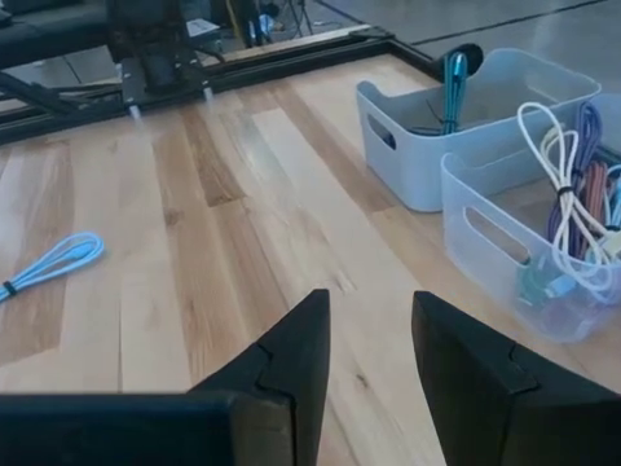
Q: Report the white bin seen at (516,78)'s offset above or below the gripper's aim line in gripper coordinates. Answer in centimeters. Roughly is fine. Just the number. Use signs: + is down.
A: -6
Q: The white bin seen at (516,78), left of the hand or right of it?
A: right
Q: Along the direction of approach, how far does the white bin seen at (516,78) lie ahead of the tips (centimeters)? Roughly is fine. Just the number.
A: 38
